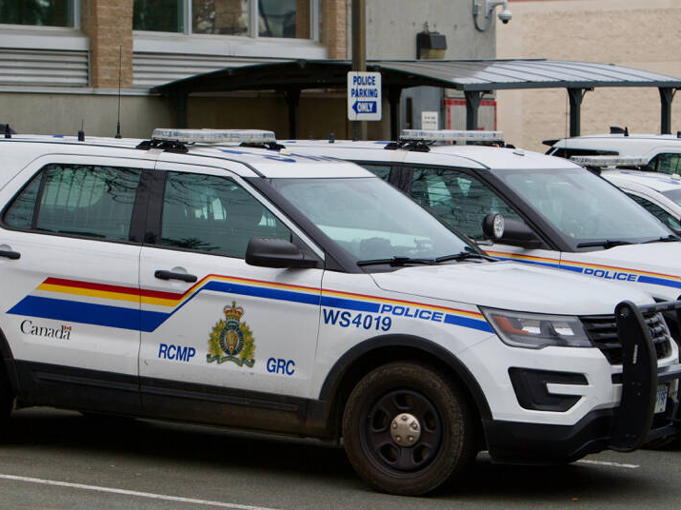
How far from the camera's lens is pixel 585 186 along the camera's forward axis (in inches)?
441

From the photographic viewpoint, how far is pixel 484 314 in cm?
802

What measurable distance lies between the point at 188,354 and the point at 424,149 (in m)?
3.21

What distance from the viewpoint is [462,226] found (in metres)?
10.8

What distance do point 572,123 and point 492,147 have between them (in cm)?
867

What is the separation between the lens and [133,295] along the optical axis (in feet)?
29.0

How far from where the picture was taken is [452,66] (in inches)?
770

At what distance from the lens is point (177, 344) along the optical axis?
8721 millimetres

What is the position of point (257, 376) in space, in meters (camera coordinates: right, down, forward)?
(-0.46, 0.67, 8.51)

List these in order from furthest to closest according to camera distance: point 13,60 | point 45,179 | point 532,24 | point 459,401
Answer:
point 532,24 → point 13,60 → point 45,179 → point 459,401

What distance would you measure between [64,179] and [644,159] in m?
6.33

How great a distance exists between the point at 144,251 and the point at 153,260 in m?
0.10

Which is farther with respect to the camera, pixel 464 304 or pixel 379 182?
pixel 379 182

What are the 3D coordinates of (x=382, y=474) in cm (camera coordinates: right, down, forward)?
(23, 119, 829)

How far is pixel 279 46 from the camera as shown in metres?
21.3

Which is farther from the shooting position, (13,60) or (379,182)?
(13,60)

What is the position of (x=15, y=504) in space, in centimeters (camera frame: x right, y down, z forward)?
(-170, 131, 804)

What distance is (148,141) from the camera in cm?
954

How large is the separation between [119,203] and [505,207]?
2861mm

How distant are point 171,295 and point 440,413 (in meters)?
1.73

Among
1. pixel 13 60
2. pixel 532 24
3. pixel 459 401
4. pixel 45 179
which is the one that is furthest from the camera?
pixel 532 24

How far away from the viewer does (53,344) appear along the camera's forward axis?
30.0ft

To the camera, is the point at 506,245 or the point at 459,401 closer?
the point at 459,401
